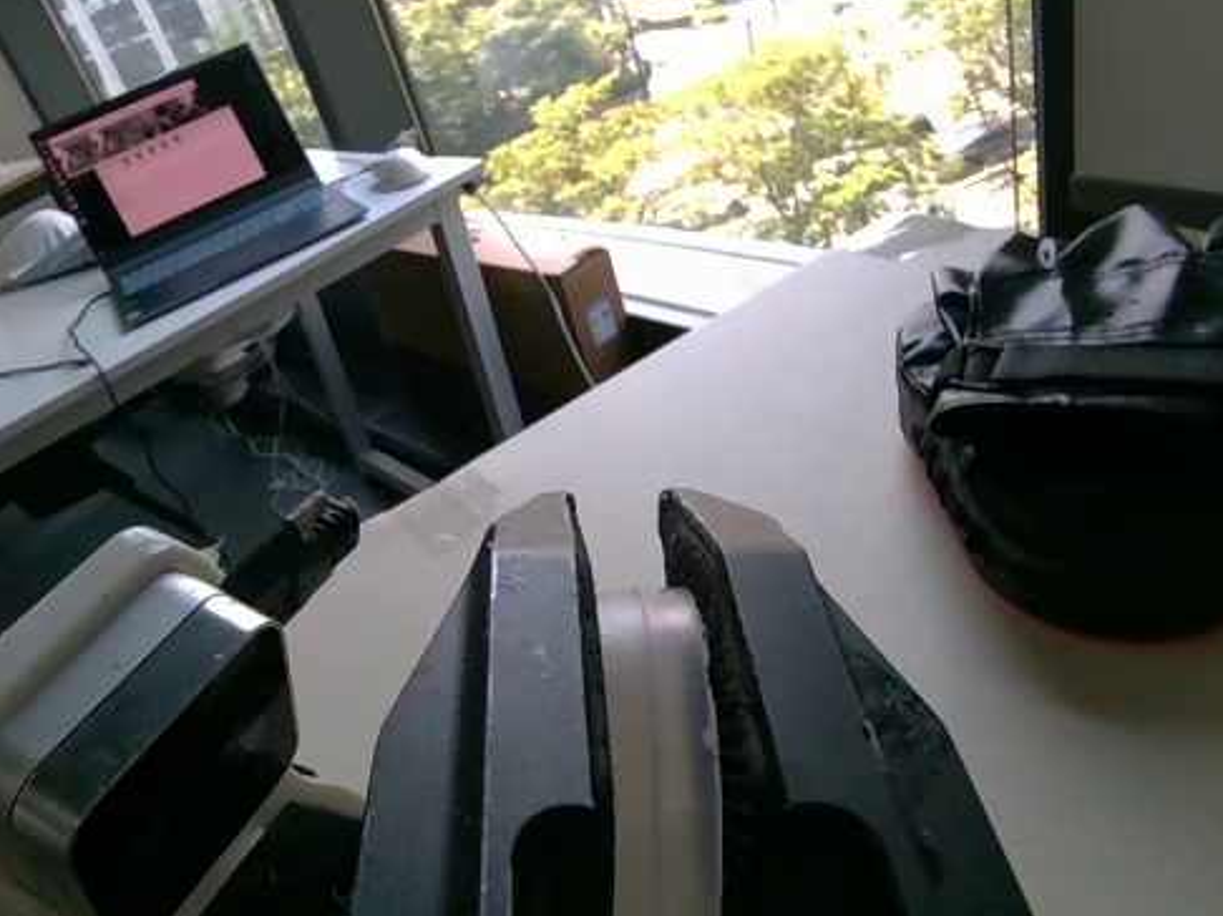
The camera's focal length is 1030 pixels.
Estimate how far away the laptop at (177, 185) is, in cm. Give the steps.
Actual span ≈ 24.7 cm
Edge pixels: (82, 231), (294, 131)
Span in the image = √((294 - 82)² + (231 - 131)²) = 234 px
Distance from the camera = focal length × actual span / span in the image = 1030 × 24.7 / 234 = 108.7 cm
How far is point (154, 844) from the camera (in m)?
0.137
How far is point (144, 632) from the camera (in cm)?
14.2
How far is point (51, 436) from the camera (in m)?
0.981
